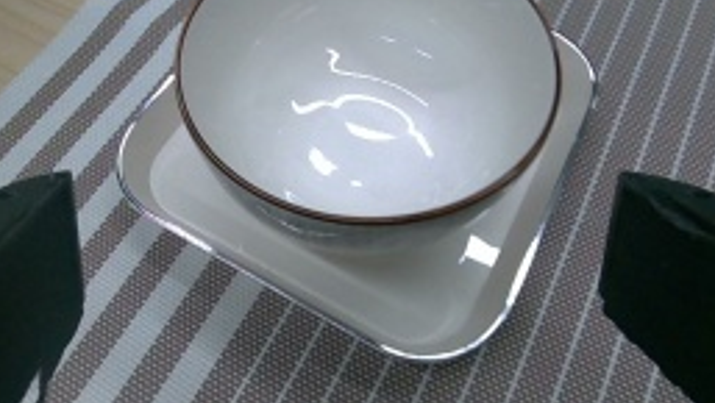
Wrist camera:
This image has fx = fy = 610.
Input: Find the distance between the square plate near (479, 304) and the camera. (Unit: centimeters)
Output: Approximately 21.4 centimetres.
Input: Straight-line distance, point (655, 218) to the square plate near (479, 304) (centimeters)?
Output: Approximately 13.2 centimetres.
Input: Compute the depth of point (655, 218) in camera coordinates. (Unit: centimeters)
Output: Approximately 8.6 centimetres.
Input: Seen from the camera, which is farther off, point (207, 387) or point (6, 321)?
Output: Point (207, 387).
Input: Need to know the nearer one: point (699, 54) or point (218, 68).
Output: Point (218, 68).
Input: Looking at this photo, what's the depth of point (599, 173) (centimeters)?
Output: Approximately 24.6 centimetres.
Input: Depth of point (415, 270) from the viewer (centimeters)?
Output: Approximately 22.2 centimetres.
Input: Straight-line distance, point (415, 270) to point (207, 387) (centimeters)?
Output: Approximately 8.2 centimetres.
